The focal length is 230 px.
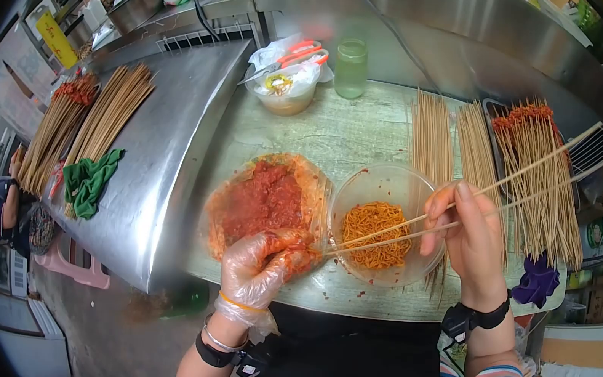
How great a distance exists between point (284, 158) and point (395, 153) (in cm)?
23.4

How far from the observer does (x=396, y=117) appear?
19.32 inches

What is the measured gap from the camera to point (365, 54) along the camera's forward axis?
414 millimetres

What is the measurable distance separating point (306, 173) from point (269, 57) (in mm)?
291

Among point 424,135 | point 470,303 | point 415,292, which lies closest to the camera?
point 470,303

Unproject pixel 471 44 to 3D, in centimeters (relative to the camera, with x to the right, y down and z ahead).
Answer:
(42.2, -37.1, 38.8)

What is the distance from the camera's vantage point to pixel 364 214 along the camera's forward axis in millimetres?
380

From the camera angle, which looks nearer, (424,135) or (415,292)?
(415,292)

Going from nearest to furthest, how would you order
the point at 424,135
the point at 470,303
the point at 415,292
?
the point at 470,303
the point at 415,292
the point at 424,135

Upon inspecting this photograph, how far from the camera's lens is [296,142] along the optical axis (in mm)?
492

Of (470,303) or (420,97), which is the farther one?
(420,97)

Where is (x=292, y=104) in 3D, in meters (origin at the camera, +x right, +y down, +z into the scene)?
(-0.022, -0.180, 0.481)

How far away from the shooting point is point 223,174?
48.3 centimetres

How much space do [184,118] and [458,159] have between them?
58.8 centimetres

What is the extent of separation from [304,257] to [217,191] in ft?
0.73

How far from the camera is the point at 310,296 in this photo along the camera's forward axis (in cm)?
37.8

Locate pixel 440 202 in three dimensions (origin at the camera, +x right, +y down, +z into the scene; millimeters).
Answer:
(124, 12, 182)

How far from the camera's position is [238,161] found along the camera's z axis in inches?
19.36

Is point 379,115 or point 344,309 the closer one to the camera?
point 344,309

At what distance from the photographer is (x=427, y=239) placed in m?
0.20

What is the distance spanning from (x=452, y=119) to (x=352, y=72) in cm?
27.6

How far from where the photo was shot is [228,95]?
0.47 meters

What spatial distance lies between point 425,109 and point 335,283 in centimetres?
43.8
